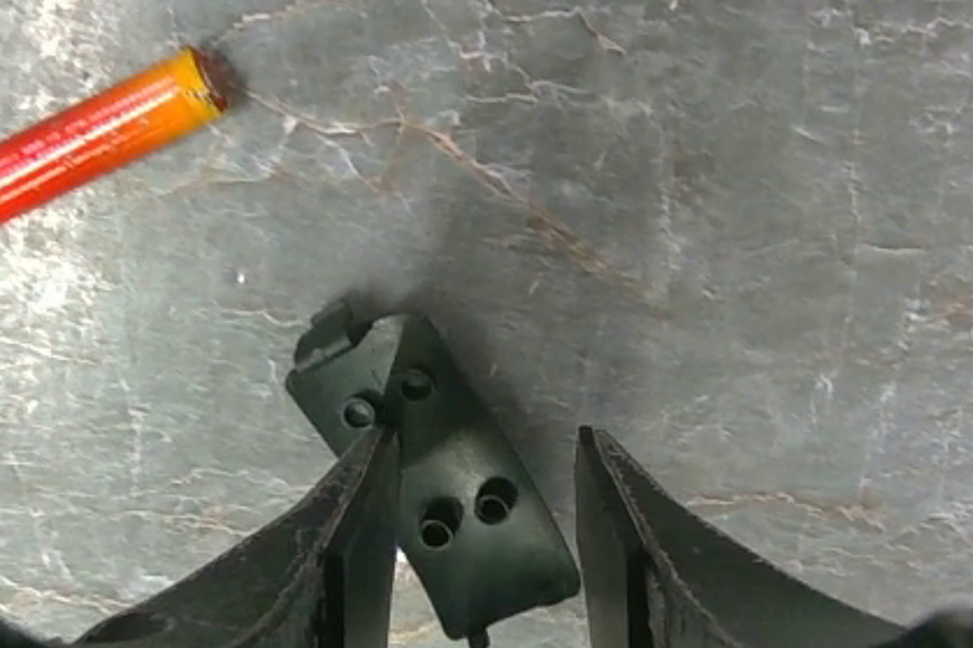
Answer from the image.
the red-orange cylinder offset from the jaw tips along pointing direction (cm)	2.0
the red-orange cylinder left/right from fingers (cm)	5.6 left
